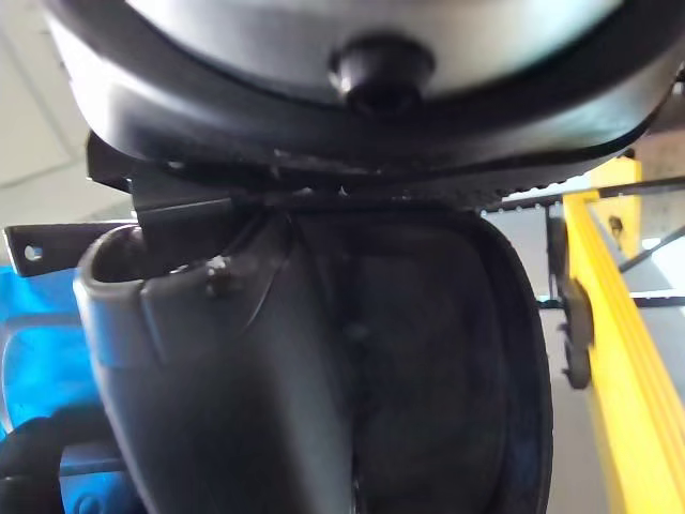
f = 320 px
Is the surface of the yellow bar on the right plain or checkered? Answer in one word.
Plain
Quick one: depth of pixel (252,56), in mm?
52
Say the depth of pixel (568,71). Report lengths in mm.
54
I'm checking: the point seen at (428,352) further than 200 mm from the camera? Answer yes or no.
no
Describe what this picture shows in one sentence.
A close-up of a black, hollow-looking part beneath a rounded silver and black piece, with something bright blue on the left and a yellow frame on the right.
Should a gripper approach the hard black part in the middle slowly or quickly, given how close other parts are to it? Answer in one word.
Slowly
